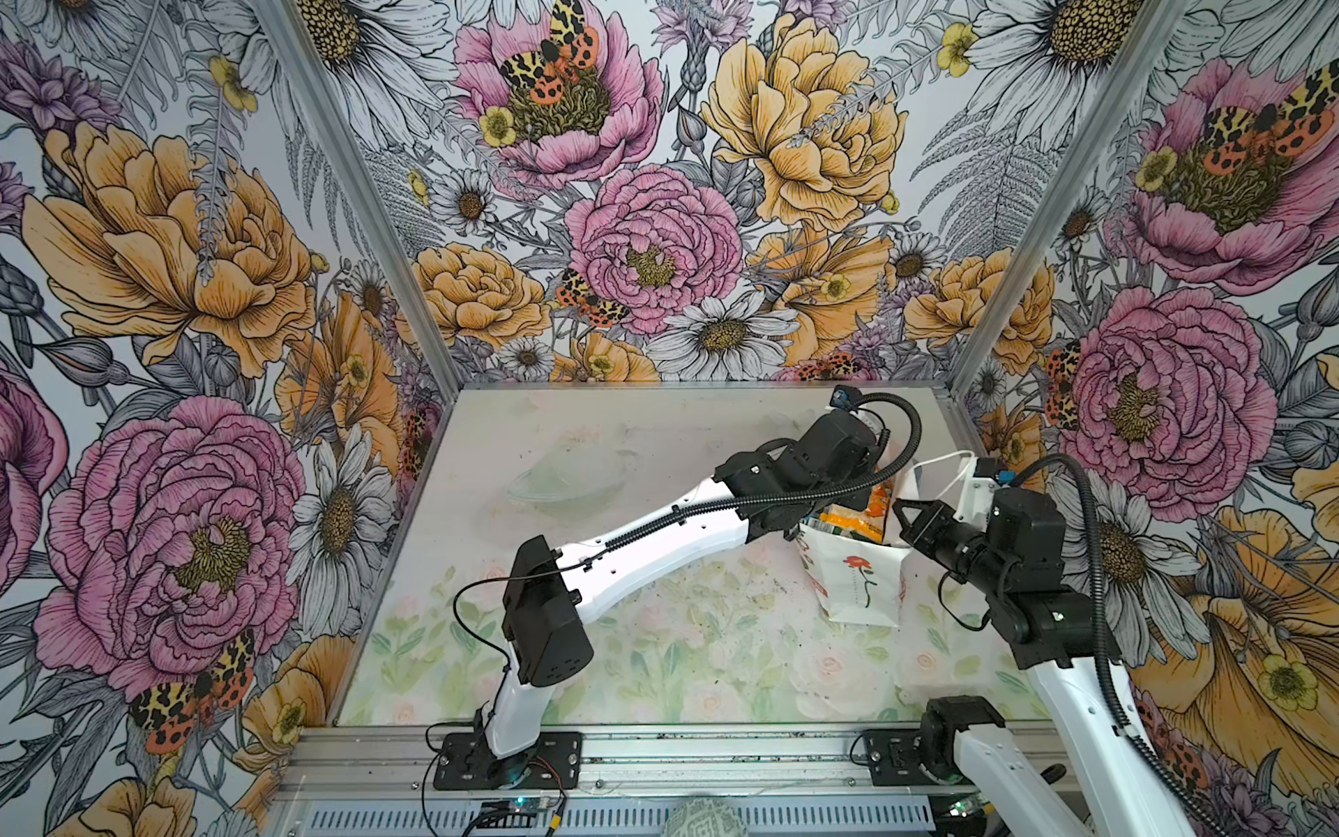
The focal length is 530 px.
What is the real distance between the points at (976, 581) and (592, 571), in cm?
43.0
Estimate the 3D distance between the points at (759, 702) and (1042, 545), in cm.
48.0
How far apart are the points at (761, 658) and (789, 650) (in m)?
0.051
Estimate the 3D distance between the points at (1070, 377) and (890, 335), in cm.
35.3
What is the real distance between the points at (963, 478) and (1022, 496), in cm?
11.0
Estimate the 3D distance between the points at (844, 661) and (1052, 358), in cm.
66.7
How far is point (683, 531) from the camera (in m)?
0.498
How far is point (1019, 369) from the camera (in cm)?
106.5
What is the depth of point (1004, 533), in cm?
55.0
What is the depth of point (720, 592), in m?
0.917
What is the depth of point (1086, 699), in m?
0.457
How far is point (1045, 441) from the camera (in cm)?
99.6
